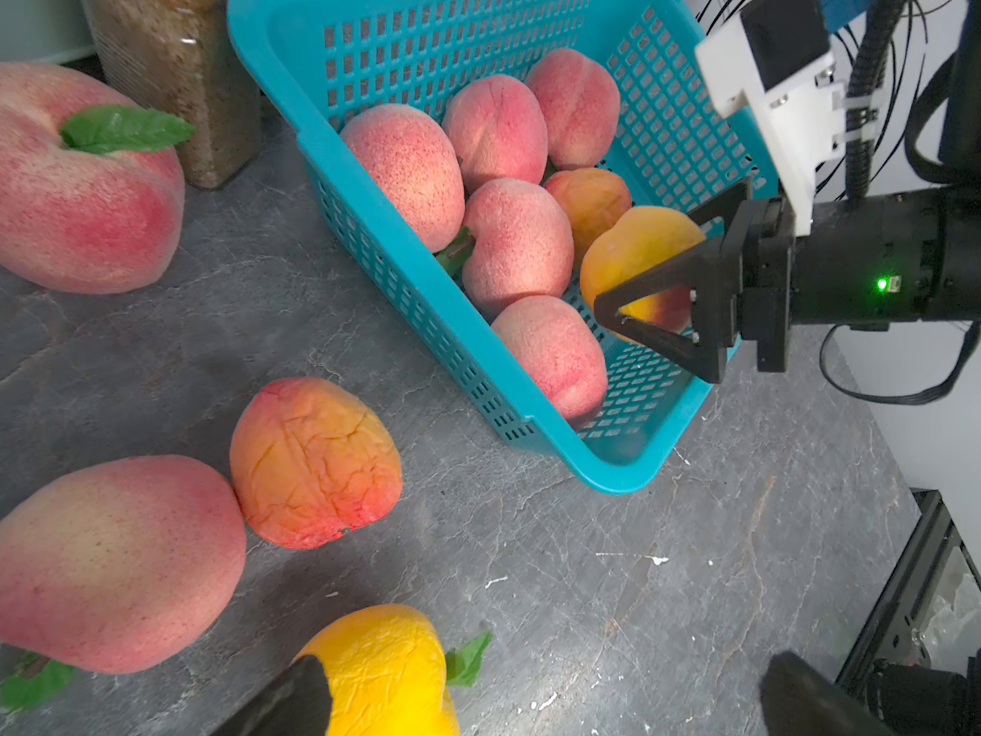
Figure out the distance from the fingertips to the orange-red peach near (315,464). Use inches. Number only.
5.4

Figure out the distance from the fingertips to the yellow-orange peach near (638,240). Use inches. Number only.
8.7

Figure out the distance from the fingertips to the yellow peach near (391,710). Use inches. Number only.
4.4

